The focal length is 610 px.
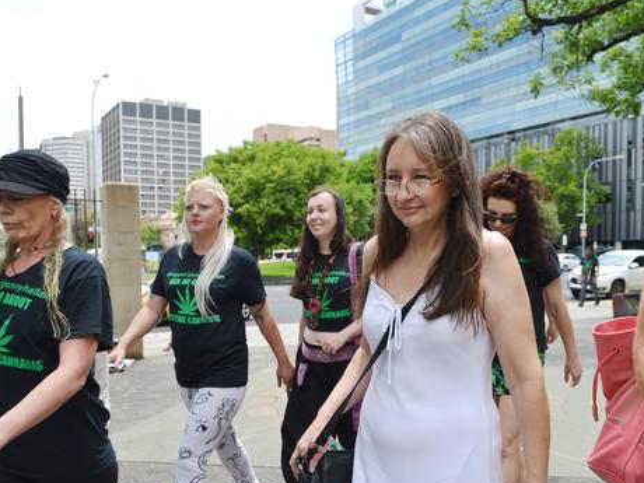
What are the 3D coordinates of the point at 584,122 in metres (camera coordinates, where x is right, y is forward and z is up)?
(25.82, 59.08, 11.70)

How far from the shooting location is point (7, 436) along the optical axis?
78.5 inches

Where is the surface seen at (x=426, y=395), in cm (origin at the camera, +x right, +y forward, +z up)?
(31, 179, -46)

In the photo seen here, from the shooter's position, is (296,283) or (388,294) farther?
(296,283)

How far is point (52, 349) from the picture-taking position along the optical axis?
2.33m

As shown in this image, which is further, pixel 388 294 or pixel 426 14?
pixel 426 14

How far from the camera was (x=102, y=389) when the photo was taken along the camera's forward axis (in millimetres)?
2961

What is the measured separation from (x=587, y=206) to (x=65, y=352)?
5190 centimetres

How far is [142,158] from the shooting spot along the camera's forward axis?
8032cm

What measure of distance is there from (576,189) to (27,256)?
4958 centimetres

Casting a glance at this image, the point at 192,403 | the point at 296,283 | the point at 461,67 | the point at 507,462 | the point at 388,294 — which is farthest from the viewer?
the point at 461,67

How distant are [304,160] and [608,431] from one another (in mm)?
34866

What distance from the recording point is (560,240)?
51672 mm

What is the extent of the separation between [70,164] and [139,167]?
20.6 meters

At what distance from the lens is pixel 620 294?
8.39 ft

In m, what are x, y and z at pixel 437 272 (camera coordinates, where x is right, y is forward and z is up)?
(0.35, 1.86, -0.09)

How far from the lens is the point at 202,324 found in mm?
3675

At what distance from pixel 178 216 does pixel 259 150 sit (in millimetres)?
6454

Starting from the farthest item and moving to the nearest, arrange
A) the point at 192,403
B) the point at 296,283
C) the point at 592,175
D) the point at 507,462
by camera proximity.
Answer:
the point at 592,175 → the point at 296,283 → the point at 192,403 → the point at 507,462

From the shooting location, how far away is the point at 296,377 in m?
3.98

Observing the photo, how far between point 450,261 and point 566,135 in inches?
2001

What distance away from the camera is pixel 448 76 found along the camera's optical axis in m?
75.1

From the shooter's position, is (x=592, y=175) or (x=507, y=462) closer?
(x=507, y=462)
